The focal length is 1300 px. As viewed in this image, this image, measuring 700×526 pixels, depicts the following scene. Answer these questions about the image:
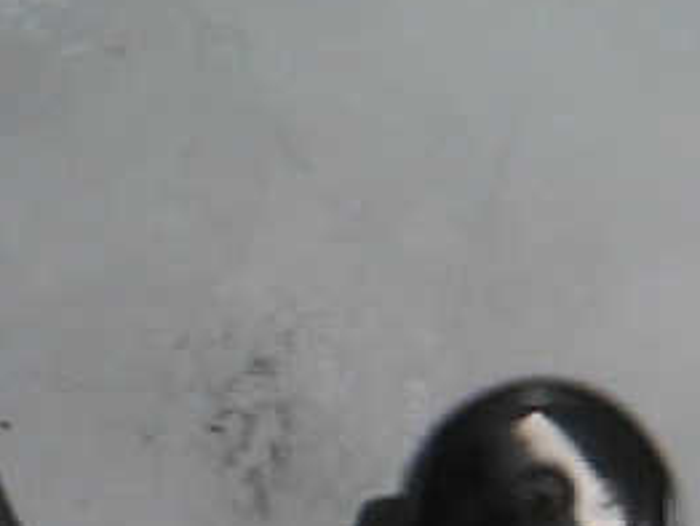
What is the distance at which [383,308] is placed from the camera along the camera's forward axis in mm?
340

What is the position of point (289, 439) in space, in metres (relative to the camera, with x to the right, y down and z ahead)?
(-0.015, 0.044, 0.331)

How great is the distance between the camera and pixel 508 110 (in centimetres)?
35.2

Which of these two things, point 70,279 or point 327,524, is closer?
point 327,524

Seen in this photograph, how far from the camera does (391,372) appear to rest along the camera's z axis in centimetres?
32.9

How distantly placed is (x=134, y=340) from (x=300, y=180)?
0.063m

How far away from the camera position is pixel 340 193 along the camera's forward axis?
0.365 m

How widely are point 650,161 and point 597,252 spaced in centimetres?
2.8

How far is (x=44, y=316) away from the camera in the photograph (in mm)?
389

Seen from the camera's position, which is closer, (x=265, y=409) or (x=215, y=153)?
(x=265, y=409)

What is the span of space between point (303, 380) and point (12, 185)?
0.453 feet

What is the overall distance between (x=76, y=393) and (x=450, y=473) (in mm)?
295

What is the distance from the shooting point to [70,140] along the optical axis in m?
0.424

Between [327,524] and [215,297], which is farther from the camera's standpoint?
[215,297]

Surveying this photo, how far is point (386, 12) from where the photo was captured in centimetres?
39.0

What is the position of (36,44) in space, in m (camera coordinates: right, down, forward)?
(-0.105, -0.074, 0.457)

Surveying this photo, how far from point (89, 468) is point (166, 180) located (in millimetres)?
90

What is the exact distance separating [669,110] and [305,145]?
0.107m

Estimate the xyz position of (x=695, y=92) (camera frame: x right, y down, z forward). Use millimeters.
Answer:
(89, -44, 329)

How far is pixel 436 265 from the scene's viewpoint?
340 millimetres

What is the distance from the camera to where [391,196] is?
1.171ft
